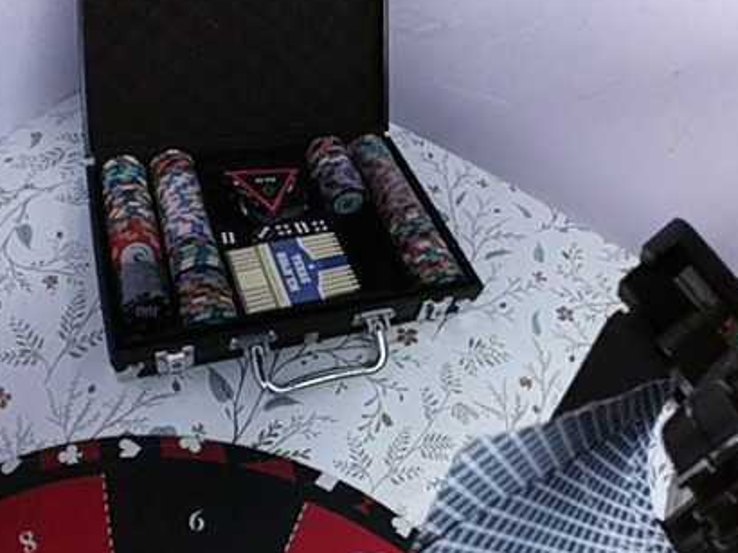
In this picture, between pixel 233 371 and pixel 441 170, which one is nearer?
pixel 233 371

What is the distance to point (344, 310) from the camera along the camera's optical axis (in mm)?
447

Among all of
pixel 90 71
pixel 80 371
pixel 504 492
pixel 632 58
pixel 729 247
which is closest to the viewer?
pixel 504 492

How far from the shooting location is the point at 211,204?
50.6 cm

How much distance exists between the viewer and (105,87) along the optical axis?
1.604 ft

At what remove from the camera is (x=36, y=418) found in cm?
36.9

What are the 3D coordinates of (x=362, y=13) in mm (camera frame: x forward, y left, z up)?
(573, 9, 261)

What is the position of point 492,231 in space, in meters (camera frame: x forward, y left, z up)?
(0.602, -0.122, 0.045)

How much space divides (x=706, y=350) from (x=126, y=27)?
51.4 centimetres

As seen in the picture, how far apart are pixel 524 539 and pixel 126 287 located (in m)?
0.381

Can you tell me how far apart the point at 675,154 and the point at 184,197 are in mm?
501

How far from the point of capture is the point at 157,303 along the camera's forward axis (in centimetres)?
41.5

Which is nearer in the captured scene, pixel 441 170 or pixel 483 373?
pixel 483 373

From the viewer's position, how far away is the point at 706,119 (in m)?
0.562

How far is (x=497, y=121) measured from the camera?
2.281ft

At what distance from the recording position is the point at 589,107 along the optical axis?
626 millimetres

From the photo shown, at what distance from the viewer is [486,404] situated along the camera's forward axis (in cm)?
46.2

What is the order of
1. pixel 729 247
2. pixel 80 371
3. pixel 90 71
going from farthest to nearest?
pixel 729 247 → pixel 90 71 → pixel 80 371

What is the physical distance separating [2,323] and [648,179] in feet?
2.130

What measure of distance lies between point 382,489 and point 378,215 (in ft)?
0.804

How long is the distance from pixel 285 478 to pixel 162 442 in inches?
3.35

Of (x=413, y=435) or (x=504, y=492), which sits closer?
(x=504, y=492)

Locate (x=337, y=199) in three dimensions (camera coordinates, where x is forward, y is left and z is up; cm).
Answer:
(53.3, 2.8, 6.8)
